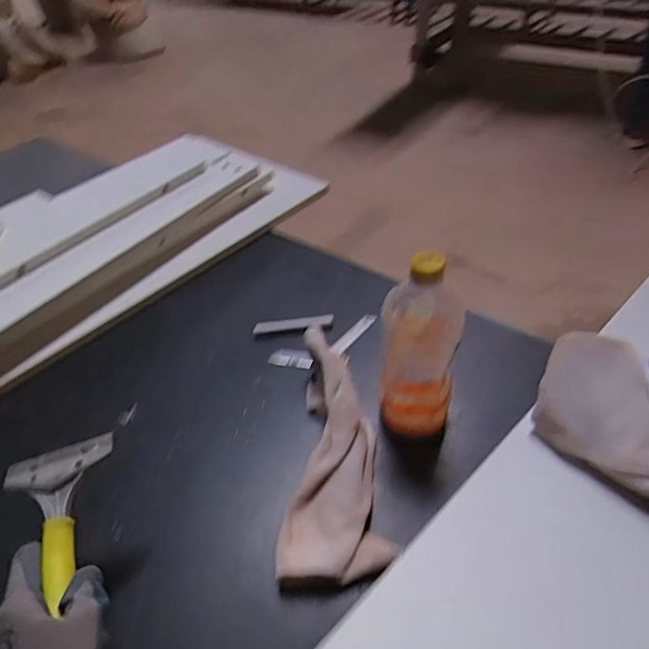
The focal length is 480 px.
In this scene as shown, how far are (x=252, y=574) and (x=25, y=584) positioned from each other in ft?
0.68

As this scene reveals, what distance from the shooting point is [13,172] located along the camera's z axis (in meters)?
1.22

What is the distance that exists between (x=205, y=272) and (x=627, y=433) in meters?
0.61

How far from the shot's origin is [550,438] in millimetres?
500

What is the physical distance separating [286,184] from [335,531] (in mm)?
736

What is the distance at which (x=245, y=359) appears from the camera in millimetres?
663

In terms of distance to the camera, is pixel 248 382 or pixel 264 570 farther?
pixel 248 382

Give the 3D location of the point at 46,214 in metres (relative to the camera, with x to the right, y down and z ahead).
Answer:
(-0.513, -0.203, 0.879)

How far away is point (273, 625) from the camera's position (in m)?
0.42

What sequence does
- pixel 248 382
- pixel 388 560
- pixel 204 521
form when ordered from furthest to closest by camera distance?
pixel 248 382 → pixel 204 521 → pixel 388 560

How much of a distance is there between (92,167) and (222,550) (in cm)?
114.7

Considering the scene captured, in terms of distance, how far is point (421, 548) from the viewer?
437 mm

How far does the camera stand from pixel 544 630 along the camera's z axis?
0.41 m

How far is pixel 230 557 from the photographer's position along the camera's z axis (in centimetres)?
46.4

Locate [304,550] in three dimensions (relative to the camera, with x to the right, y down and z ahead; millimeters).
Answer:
(-19, 204, 425)

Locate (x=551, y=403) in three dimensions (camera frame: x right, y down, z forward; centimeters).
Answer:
(23.3, 8.1, 50.0)

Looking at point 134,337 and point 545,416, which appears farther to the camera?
point 134,337

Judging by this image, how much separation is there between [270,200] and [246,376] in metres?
0.47

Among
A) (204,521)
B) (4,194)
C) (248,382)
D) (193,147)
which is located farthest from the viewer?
(4,194)

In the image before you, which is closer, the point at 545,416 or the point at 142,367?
the point at 545,416

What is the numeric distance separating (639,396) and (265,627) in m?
0.41

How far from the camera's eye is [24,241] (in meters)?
0.84

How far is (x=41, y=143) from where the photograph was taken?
1.21 metres
